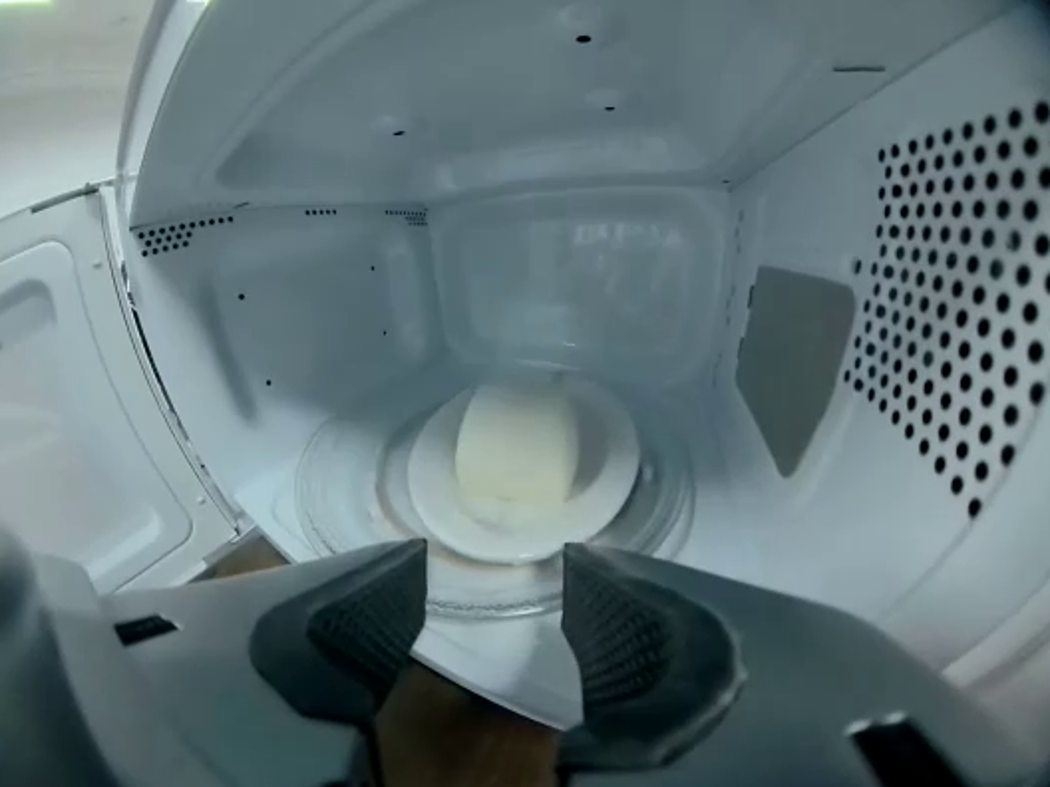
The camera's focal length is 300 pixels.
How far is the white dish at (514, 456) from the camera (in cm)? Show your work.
Actual span ≈ 5.8 cm
Edges: (457, 450), (577, 459)
Span in pixels = sqrt((577 - 457)^2 + (459 - 450)^2) = 120 px
Depth = focal length * actual span / span in pixels = 300 * 5.8 / 120 = 14.5 cm
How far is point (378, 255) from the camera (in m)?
0.254
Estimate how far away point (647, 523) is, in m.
0.133
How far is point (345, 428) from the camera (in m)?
0.223
